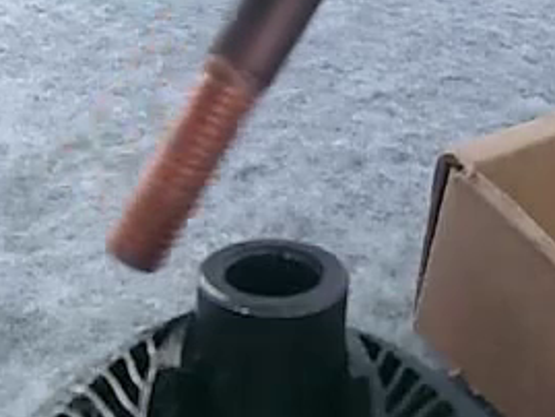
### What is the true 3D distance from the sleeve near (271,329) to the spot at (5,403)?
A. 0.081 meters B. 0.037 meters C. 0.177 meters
A

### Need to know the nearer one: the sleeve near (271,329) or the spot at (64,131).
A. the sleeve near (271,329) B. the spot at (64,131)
A

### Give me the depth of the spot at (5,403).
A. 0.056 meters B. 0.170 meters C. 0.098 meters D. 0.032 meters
B

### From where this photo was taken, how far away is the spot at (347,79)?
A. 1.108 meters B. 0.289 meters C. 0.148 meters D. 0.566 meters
B

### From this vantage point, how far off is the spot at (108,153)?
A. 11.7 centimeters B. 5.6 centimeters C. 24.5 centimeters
C

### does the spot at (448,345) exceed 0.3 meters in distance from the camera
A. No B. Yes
A

